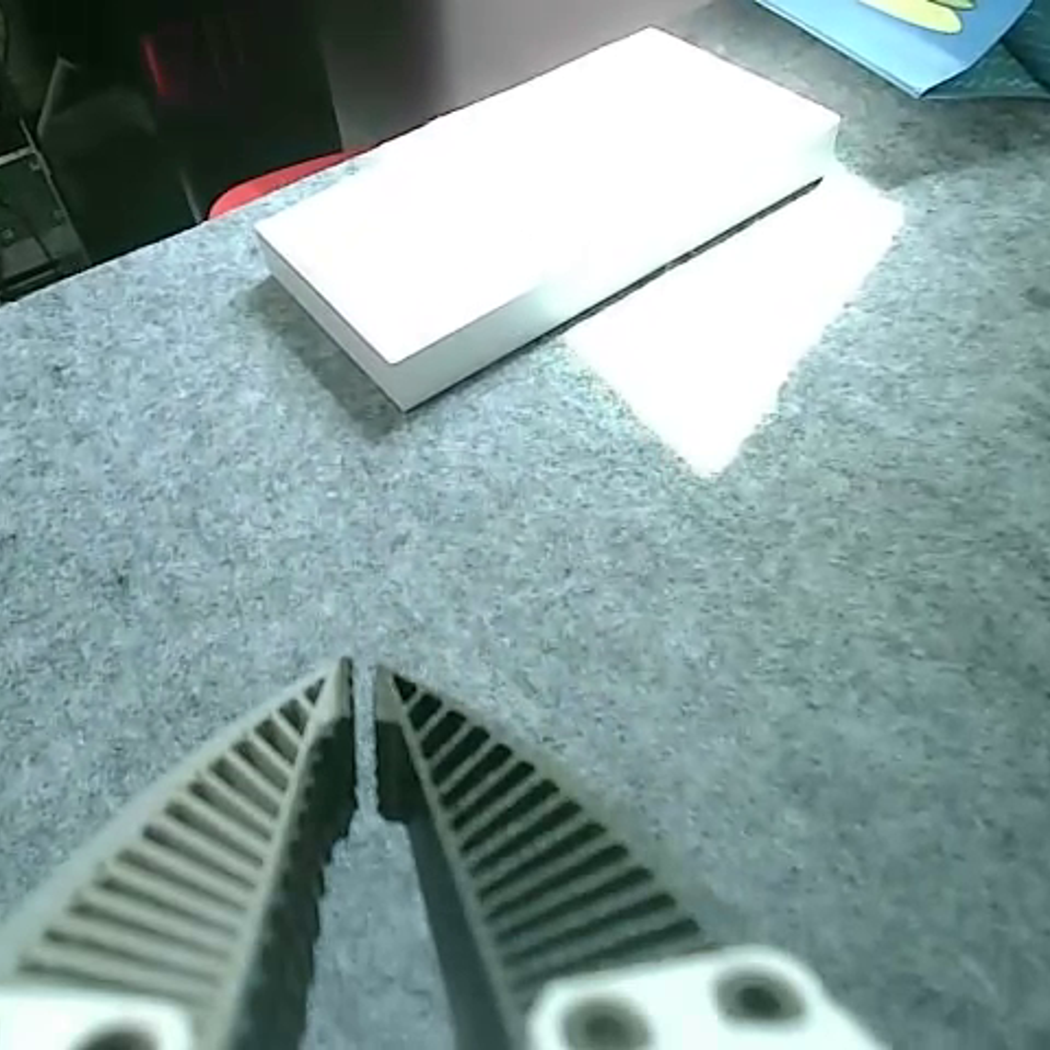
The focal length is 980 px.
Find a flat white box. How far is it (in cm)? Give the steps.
Position in the image: (547, 197)
Endpoints: (315, 322), (757, 78)
Size in pixels = √((757 - 315)² + (322 - 78)²) = 505 px
Actual size ≈ 19.0 cm
Distance from the camera = focal length × actual size / size in pixels = 980 × 19.0 / 505 = 36.9 cm
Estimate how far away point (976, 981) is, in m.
0.195
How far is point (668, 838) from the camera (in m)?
0.222
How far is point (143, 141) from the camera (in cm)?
174.9
